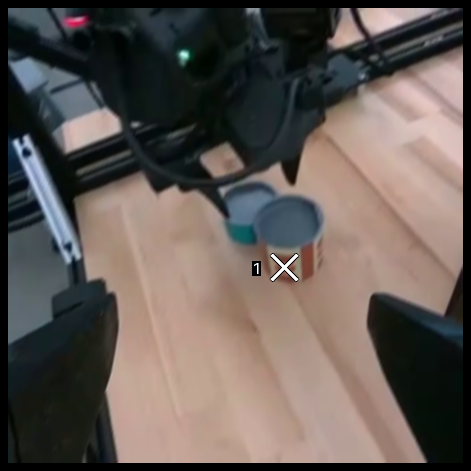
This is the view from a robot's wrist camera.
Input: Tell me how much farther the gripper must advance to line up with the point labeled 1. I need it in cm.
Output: 25.5 cm
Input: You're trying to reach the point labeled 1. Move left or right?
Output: right
